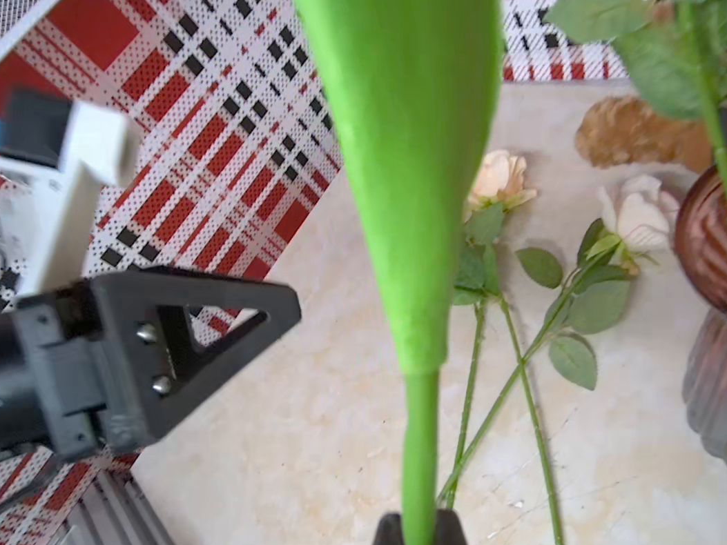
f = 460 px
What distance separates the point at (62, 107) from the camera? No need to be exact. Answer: 9 in from the camera.
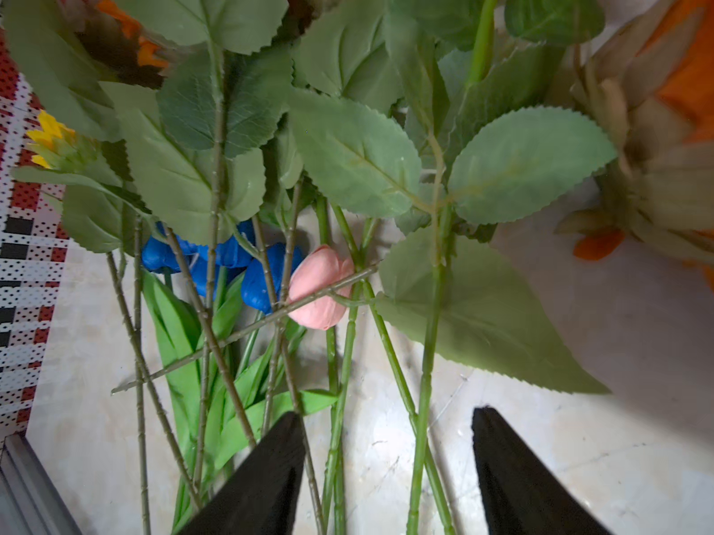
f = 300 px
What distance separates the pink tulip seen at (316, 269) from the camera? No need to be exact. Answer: 6 in from the camera.
